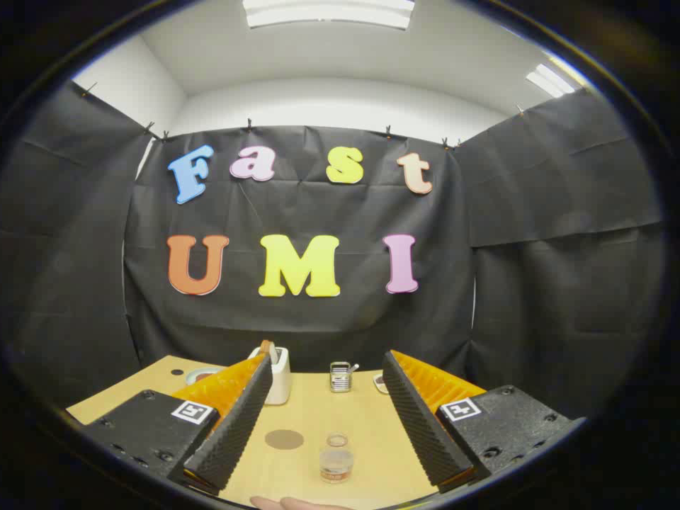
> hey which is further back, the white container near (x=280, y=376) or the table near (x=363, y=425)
white container
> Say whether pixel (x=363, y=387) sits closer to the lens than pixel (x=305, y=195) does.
yep
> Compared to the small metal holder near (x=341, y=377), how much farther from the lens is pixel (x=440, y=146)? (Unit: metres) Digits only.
0.569
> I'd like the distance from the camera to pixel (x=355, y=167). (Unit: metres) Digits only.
1.113
